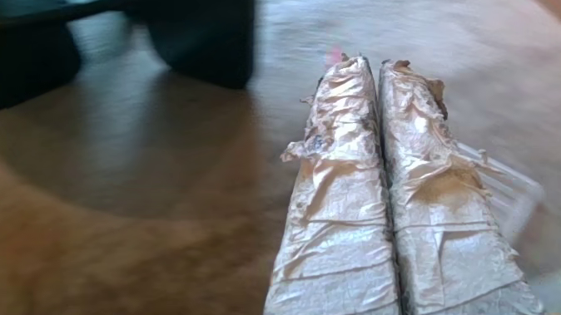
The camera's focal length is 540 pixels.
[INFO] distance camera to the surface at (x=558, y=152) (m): 0.945
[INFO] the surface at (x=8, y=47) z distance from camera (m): 1.044
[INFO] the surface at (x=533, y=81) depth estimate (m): 1.059
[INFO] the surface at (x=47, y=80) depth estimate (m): 1.150
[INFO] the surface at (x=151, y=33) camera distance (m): 1.098
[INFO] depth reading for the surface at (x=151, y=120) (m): 1.084
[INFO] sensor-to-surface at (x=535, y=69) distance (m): 1.079
